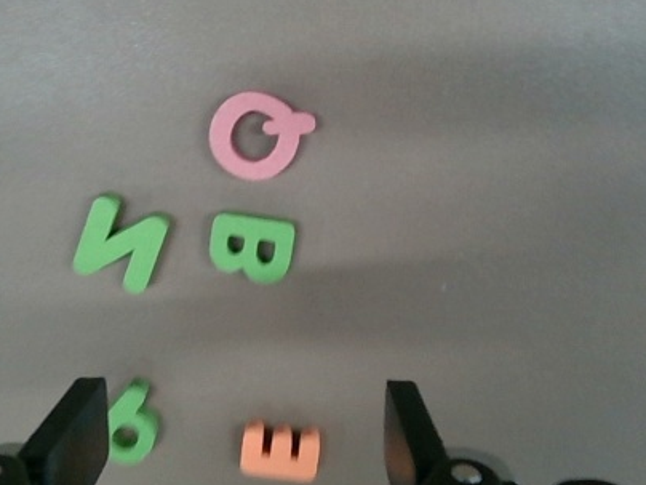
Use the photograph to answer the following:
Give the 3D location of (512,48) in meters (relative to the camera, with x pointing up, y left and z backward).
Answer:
(0.072, -0.070, -0.230)

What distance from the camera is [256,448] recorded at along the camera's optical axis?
26.0cm

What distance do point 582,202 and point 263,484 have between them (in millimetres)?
177

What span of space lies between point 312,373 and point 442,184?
0.093 meters

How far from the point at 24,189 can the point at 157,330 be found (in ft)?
0.251

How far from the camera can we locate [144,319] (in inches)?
9.86

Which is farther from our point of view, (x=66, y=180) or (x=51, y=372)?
(x=51, y=372)

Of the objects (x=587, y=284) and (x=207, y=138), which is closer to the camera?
(x=207, y=138)

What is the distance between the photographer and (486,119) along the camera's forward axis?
23.7cm

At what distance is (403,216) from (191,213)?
8.3 cm

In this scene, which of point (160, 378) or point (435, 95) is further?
point (160, 378)

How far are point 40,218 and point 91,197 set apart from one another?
2.2 cm

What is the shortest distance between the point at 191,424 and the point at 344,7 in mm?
180

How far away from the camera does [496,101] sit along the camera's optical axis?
0.771 ft

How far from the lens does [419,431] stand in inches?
5.28

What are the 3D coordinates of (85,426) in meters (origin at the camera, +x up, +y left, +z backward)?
(-0.042, 0.054, -0.141)

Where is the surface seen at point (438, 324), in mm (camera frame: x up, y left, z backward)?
(-33, -47, -258)

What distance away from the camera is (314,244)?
0.246 metres

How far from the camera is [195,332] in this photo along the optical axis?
0.253 metres

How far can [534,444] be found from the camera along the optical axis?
27.6cm

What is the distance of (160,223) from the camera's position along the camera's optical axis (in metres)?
0.234
